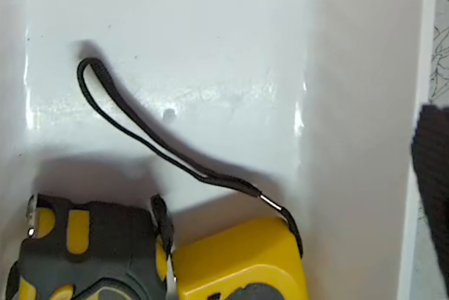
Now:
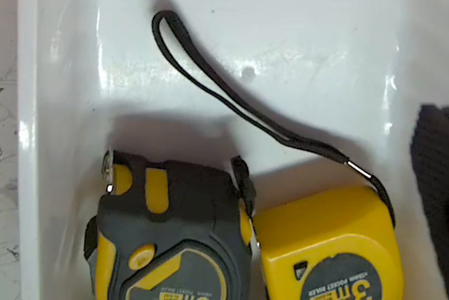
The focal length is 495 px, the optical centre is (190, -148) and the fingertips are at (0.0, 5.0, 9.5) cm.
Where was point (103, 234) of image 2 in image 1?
[23, 278]
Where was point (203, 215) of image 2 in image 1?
[120, 254]
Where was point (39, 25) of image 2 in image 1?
out of view
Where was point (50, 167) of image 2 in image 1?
out of view
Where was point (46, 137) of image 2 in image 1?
out of view
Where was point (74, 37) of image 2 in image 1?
[1, 85]
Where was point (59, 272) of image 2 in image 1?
out of view
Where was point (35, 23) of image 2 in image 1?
out of view
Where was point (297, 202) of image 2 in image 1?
[212, 237]
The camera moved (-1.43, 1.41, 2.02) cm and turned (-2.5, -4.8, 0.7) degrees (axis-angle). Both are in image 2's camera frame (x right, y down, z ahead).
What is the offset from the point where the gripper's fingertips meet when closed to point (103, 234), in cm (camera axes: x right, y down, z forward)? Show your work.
In image 1: (23, 278)
Lens distortion: small
With the camera's turn undone = (23, 278) rotated by (2.5, 4.8, -0.7) degrees = (78, 234)
Disparity in x = 78 − 103 = -25 px
Pixels from centre = 78 − 190 = -112 px
Depth = (focal length × move right − pixels from centre × move ahead) ÷ disparity = (495 × (-1.43) − (-112) × 2.02) ÷ (-25) = (-707.85 − (-226.24)) ÷ (-25) = -481.61 ÷ (-25) = 19.3 cm
Right of the camera ≈ -3.4 cm
Down from the camera ≈ 14.0 cm
Offset = (right, down, depth) − fingertips = (-3.4, 14.0, 19.3) − (0.0, 5.0, 9.5) = (-3.4, 9.0, 9.8) cm
Between the fingers? no
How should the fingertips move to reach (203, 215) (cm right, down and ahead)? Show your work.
In image 1: (120, 254)
Lens distortion: small
With the camera's turn undone = (120, 254) rotated by (2.5, 4.8, -0.7) degrees = (168, 217)
Disparity in x = 168 − 203 = -35 px
Pixels from centre = 168 − 190 = -22 px
Depth = (focal length × move right − pixels from centre × move ahead) ÷ disparity = (495 × (-1.43) − (-22) × 2.02) ÷ (-35) = (-707.85 − (-44.44)) ÷ (-35) = -663.41 ÷ (-35) = 19.0 cm
Right of the camera ≈ 0.5 cm
Down from the camera ≈ 13.1 cm
Offset = (right, down, depth) − fingertips = (0.5, 13.1, 19.0) − (0.0, 5.0, 9.5) = (0.5, 8.1, 9.5) cm
Between the fingers? no
